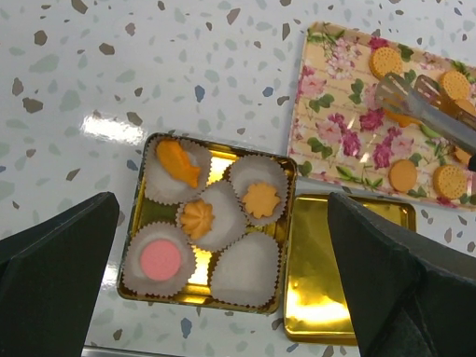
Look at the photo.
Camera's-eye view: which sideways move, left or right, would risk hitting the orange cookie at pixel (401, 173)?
right
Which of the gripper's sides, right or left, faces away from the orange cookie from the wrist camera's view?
left
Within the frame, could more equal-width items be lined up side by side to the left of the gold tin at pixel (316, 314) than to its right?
yes
